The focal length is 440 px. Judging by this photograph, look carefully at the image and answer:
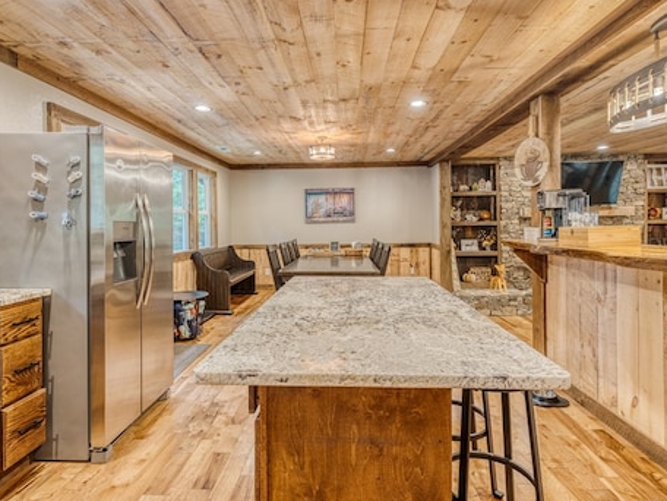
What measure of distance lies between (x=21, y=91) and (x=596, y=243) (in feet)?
12.6

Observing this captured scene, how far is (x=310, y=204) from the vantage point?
8.53 m

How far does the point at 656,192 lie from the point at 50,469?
882cm

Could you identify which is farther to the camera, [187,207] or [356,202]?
[356,202]

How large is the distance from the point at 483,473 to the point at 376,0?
7.97 feet

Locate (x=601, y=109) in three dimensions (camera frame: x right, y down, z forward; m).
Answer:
(2.65, -1.40, 4.29)

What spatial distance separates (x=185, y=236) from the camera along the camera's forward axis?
6.56 meters

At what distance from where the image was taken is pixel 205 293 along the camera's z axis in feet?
16.8

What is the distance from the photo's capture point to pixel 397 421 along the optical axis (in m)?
1.20

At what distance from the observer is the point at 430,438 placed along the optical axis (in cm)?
120

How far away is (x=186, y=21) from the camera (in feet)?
7.75

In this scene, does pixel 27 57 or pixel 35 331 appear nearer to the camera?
pixel 35 331

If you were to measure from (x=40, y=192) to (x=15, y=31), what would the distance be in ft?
3.31

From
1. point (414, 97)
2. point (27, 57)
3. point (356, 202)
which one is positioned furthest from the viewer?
point (356, 202)

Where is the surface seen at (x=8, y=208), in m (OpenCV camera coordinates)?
(-1.75, -0.23, 2.37)

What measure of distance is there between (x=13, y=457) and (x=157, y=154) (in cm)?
187

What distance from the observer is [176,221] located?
635 centimetres

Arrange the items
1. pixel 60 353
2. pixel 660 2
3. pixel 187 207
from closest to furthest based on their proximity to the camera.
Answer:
pixel 660 2
pixel 60 353
pixel 187 207

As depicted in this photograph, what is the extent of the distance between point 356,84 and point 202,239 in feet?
15.5

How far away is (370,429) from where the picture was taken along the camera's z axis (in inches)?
47.3

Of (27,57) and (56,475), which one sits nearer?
(56,475)

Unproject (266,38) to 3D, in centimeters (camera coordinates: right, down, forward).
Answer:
(-40, -129, 261)

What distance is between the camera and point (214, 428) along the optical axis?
281 centimetres
